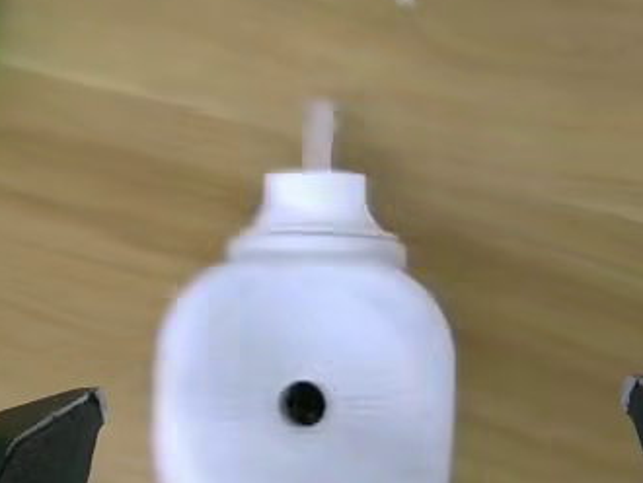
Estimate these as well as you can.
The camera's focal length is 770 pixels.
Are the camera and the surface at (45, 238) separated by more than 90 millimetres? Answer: yes
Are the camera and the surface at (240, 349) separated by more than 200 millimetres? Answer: no
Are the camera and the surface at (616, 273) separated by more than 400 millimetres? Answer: no
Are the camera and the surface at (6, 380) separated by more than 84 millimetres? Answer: yes
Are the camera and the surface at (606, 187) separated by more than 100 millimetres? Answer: yes
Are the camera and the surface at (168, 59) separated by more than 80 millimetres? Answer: yes
